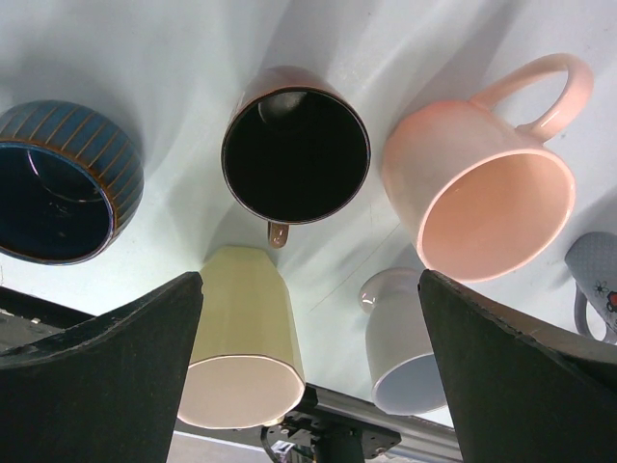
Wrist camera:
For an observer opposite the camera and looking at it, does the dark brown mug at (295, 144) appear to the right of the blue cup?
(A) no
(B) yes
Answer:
(A)
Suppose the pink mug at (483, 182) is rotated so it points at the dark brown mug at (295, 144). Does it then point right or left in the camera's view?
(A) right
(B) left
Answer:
(B)
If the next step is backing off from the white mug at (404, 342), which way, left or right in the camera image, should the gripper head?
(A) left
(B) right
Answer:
(A)
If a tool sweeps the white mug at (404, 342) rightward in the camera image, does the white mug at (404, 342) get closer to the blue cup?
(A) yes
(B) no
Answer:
(B)
